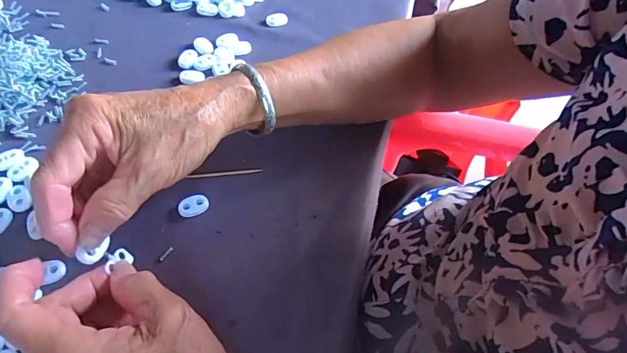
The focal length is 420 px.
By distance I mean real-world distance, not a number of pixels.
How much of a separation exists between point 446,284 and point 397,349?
5.3 cm

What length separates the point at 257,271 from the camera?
0.296 meters

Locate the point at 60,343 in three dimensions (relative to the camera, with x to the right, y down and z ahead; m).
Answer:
(-0.113, 0.075, 0.186)

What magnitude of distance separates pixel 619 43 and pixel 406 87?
6.17 inches

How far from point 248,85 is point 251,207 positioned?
96 mm

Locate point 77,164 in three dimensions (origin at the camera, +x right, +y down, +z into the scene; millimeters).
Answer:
(-127, -6, 225)

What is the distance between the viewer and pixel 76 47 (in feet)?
1.321

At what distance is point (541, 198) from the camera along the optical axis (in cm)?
24.0

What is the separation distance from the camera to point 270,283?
0.960 ft

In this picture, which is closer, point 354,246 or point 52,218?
point 52,218

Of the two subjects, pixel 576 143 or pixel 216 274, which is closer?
pixel 576 143

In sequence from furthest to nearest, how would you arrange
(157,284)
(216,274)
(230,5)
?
(230,5) > (216,274) > (157,284)

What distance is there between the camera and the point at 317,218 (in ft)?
1.069

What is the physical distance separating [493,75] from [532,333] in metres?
0.225

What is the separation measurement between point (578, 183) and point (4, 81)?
1.429 ft

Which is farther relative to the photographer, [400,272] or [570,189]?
[400,272]

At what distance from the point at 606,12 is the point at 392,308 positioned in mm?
224

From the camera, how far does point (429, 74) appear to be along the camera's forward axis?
0.357m

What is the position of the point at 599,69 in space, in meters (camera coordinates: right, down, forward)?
(0.167, -0.062, 0.243)

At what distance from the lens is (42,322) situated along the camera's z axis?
19.1 cm

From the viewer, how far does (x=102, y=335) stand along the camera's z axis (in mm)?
196

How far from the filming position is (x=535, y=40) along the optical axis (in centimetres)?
28.1

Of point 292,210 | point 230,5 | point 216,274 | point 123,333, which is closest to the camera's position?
point 123,333
